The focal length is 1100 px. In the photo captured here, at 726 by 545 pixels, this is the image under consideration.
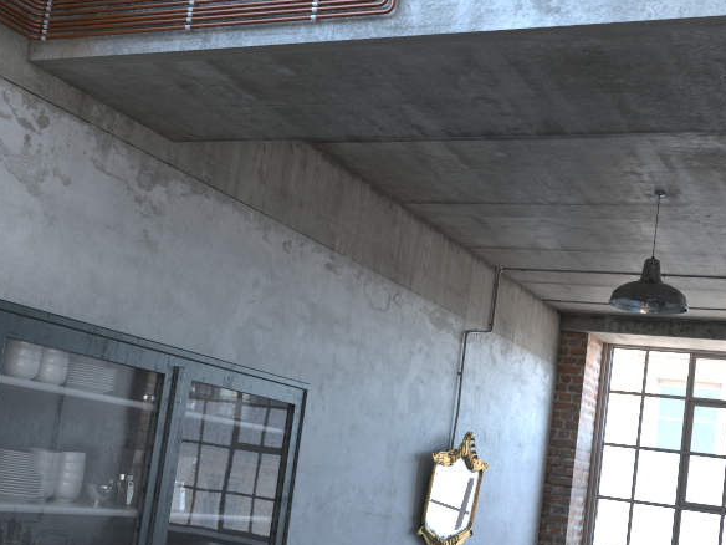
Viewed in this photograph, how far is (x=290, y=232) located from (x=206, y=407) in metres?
1.96

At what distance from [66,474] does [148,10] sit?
1.92 metres

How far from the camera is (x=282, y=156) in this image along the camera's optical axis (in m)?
6.79

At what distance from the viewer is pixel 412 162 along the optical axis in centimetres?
726

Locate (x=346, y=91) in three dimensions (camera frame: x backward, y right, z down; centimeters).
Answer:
(-468, -7, -76)

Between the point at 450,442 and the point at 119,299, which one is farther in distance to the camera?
the point at 450,442

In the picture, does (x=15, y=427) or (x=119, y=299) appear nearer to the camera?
(x=15, y=427)

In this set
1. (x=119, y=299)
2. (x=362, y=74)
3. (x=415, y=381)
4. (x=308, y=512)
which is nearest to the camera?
(x=362, y=74)

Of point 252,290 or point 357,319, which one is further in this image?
point 357,319

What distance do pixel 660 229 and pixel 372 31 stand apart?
4.56 m

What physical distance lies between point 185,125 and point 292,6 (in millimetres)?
1401

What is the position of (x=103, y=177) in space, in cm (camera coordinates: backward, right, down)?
(-532, -125, -46)

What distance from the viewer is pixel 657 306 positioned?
7.24 metres

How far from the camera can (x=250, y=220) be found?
21.3 ft

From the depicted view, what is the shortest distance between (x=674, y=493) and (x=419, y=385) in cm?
465

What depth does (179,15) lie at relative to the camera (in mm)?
4477

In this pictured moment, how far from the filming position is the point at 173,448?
4.91 meters

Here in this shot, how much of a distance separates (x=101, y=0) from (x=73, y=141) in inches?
28.6

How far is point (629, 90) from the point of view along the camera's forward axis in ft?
13.9

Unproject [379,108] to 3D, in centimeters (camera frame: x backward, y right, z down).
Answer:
(-484, 7, -71)

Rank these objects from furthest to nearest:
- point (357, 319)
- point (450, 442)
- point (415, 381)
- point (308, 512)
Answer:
1. point (450, 442)
2. point (415, 381)
3. point (357, 319)
4. point (308, 512)

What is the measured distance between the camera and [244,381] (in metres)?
5.41

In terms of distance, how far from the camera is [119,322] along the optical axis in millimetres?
5460
